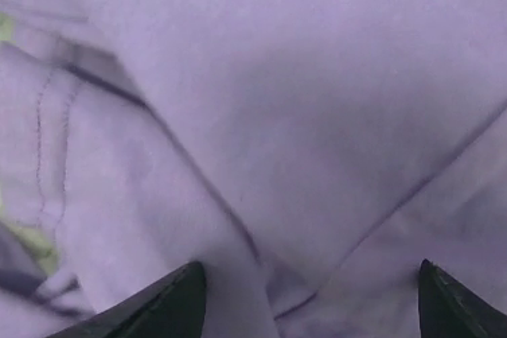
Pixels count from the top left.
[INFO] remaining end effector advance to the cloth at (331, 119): 2.5 cm.
